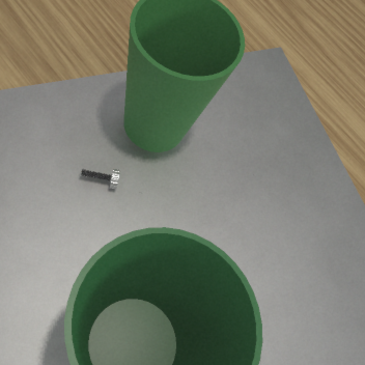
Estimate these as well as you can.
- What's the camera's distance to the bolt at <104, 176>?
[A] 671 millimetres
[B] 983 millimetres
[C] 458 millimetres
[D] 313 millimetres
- [D]
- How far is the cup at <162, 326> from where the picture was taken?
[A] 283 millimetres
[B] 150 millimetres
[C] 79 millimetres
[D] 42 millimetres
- [A]
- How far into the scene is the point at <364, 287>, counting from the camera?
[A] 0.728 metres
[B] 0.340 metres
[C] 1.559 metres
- [B]
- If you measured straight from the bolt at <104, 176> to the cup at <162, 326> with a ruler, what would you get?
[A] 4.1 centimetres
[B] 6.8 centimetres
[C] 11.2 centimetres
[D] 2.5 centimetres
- [C]
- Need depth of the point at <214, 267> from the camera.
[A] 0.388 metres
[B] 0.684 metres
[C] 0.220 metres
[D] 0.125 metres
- [C]
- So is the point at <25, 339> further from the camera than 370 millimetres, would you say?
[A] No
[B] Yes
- [A]
